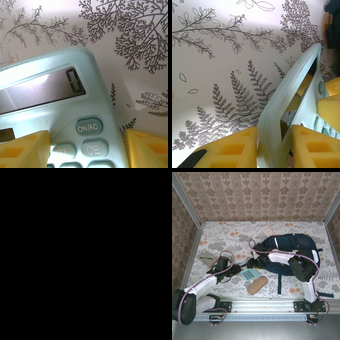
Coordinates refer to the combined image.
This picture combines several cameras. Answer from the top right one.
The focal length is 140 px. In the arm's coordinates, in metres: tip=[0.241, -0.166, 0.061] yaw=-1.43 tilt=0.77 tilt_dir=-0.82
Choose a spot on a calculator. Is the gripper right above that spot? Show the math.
Calculator: at (278, 112)
Going straight down, the gripper lands at: (275, 132)
Error right in the image: about -0.005 m, ignoring height (the point only appears right of the landing spot because of the viewpoint)
Error up in the image: about 0.016 m
Image right, in the arm's axes = (cos(yaw), sin(yaw)) = (cos(-1.43), sin(-1.43)) = (0.140, -0.990)
Image up, in the arm's axes = (-sin(yaw), cos(yaw)) = (0.990, 0.140)
Move = error right * image right + error up * image up = -0.005 * (0.140, -0.990) + 0.016 * (0.990, 0.140) = (0.015, 0.007) m
Target = tip + move = (0.241, -0.166) + (0.015, 0.007) = (0.256, -0.159) m
Distance to move = sqrt(0.015^2 + 0.007^2) = 0.017 m
Lined up (within 0.02 m)? 0.017 < 0.02, so yes
